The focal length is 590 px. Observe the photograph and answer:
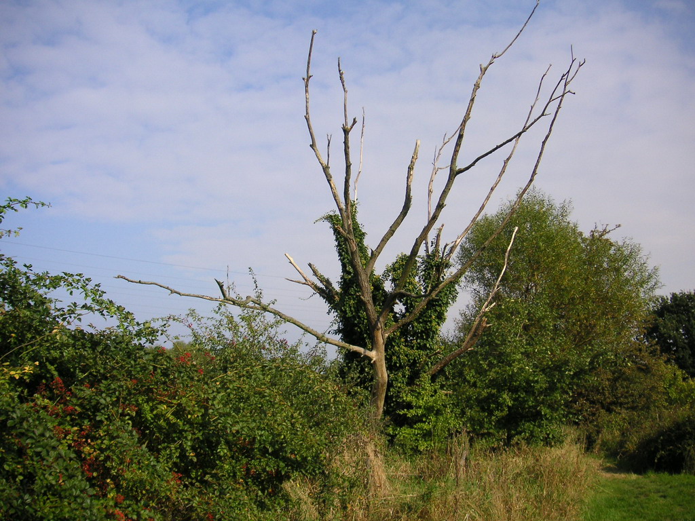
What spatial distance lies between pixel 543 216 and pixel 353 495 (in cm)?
2135

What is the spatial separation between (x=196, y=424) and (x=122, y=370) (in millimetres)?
722

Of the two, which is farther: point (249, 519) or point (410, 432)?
point (410, 432)

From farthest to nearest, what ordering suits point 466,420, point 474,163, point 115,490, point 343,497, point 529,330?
point 529,330, point 466,420, point 474,163, point 343,497, point 115,490

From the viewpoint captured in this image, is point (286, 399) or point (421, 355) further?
point (421, 355)

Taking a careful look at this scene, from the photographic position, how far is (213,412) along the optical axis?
4.64 m

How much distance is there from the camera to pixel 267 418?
505 centimetres

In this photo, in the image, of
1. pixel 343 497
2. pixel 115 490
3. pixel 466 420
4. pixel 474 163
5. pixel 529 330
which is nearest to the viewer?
pixel 115 490

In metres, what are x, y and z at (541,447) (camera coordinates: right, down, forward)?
(4.04, 3.88, 12.34)

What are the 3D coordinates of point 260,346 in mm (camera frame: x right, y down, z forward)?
(-1254, 1254, 8617)

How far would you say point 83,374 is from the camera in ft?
15.5

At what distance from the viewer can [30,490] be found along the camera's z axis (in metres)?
3.80

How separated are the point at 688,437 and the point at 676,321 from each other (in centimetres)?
2259

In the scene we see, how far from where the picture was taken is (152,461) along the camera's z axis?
13.7 ft

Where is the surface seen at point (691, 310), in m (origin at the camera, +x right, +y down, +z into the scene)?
(19.17, 2.78, 33.09)

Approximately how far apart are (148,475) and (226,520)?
79 centimetres

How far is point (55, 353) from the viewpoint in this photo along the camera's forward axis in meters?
4.45

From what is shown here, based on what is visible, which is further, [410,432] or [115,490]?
[410,432]

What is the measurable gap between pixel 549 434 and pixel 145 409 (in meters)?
11.4

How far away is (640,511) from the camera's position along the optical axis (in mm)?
10047

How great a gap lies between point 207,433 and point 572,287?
2050cm

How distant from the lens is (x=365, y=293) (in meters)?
12.1

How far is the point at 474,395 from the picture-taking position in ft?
44.4
